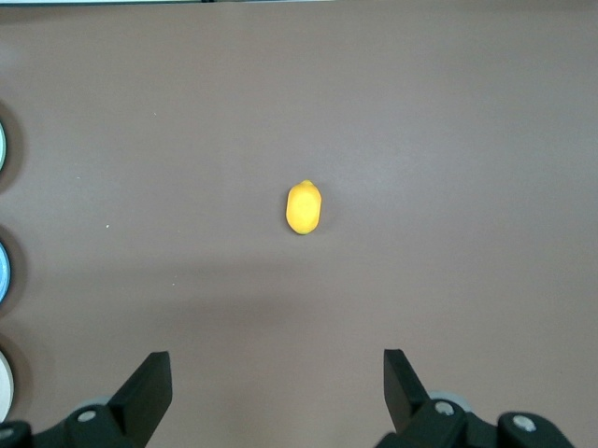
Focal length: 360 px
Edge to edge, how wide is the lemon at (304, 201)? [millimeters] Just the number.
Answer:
56
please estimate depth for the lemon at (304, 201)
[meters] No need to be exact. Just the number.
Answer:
0.59
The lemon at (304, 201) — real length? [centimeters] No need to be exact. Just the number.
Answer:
9
